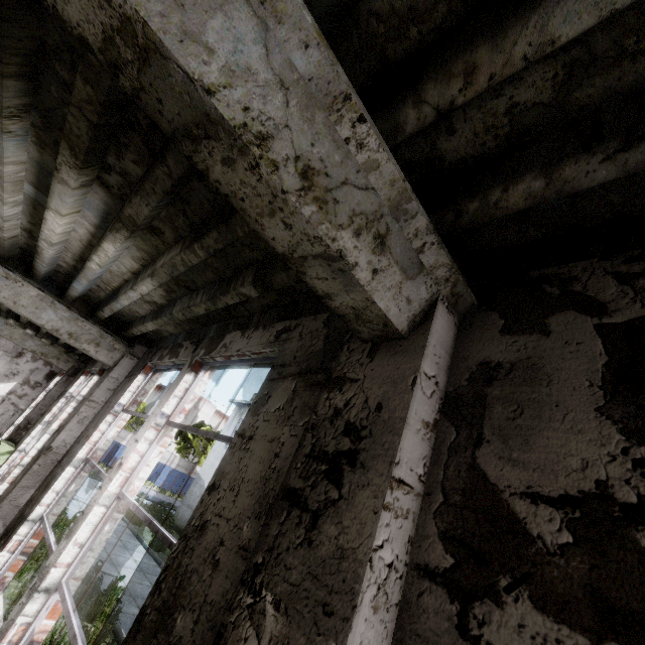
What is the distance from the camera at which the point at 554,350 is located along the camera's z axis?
132 centimetres

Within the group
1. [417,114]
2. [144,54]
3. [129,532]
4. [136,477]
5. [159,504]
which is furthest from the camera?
[159,504]

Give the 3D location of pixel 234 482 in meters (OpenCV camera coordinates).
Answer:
(-0.56, 1.02, 2.06)

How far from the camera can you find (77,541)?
3.02 meters

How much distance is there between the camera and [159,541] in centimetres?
1328

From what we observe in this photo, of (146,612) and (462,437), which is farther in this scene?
(146,612)

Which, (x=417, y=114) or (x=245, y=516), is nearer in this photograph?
(x=417, y=114)

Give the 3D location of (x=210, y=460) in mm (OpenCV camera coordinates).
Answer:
(-7241, 8865, 20781)

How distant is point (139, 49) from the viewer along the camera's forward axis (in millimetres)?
922

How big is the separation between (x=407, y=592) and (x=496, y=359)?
0.97 meters

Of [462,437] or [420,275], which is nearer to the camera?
[462,437]

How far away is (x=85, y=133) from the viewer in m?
2.11

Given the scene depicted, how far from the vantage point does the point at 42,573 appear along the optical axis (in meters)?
2.93

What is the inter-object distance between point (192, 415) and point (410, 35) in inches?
3224

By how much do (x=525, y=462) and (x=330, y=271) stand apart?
3.32ft

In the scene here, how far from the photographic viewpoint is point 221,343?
3818mm

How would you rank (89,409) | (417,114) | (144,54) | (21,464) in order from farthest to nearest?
(21,464)
(89,409)
(417,114)
(144,54)

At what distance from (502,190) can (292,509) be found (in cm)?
162

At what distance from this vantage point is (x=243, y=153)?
1.07 metres

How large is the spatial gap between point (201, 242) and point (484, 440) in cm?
236

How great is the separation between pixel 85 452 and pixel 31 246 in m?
3.06

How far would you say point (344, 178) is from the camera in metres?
1.23

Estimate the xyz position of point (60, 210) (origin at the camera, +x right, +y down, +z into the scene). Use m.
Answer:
(-2.49, -1.07, 3.07)
